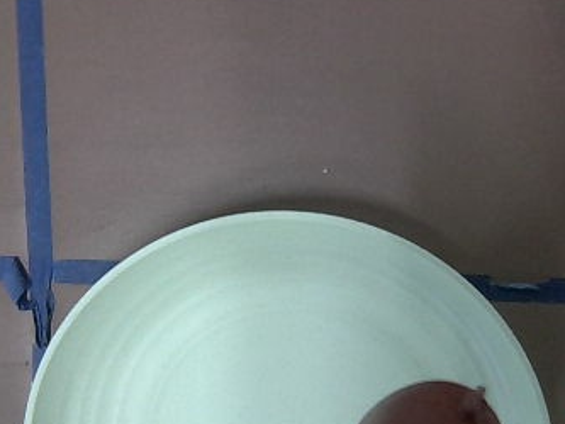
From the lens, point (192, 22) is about 32 cm away.
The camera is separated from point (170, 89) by 32 cm.
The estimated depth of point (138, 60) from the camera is 32 cm.
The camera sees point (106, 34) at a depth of 32 cm.
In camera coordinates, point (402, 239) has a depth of 29 cm.
